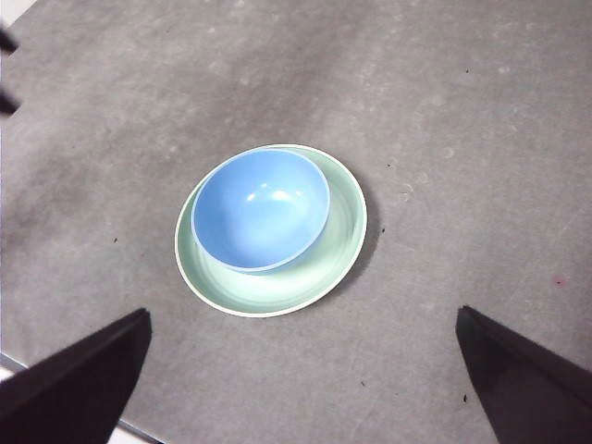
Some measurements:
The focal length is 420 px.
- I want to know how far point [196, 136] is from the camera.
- Point [196, 136] lies at roughly 54 cm from the camera.
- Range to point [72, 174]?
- Point [72, 174] has a depth from the camera of 54 cm.
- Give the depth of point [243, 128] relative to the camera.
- Point [243, 128] appears at a camera distance of 53 cm.
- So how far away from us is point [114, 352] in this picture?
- Looking through the camera, point [114, 352] is about 10 cm away.
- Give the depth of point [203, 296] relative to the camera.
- The camera depth at point [203, 296] is 40 cm.
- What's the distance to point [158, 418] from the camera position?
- The distance between the lens and point [158, 418] is 37 cm.
